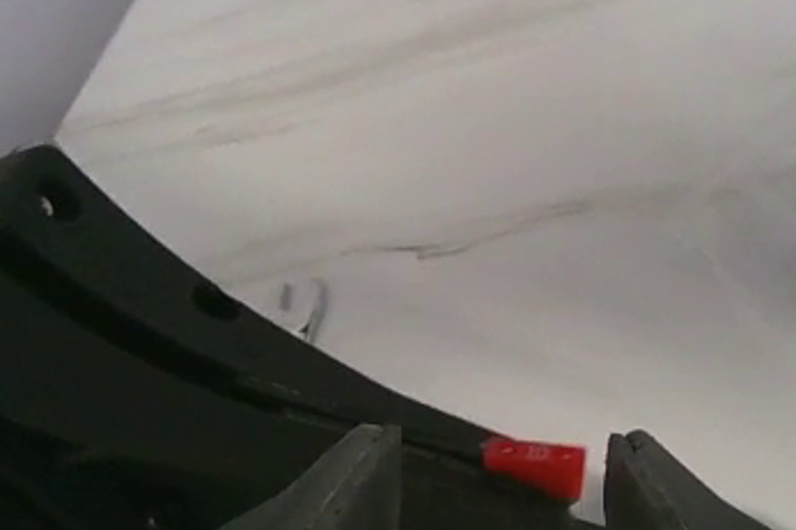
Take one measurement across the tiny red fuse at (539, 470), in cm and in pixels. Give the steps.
Real size: about 1.9 cm
Edge pixels: (485, 465), (583, 474)
Size in the image = sqrt((583 - 485)^2 + (474 - 465)^2) = 98 px
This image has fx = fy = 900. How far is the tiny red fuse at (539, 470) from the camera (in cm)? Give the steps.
Depth = focal length * real size / size in the image = 900 * 1.9 / 98 = 17.4 cm
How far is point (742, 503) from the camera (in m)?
0.329
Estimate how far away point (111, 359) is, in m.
0.150
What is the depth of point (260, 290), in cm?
49.4
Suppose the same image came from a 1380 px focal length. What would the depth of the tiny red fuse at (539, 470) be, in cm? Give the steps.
Depth = focal length * real size / size in the image = 1380 * 1.9 / 98 = 26.8 cm
